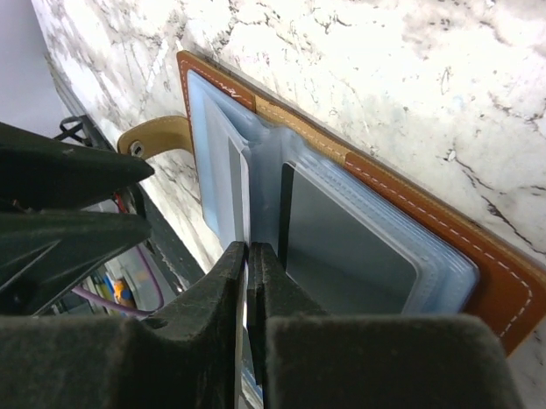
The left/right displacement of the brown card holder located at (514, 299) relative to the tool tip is 2 inches to the right.
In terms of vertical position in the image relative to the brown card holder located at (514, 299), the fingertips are further up.
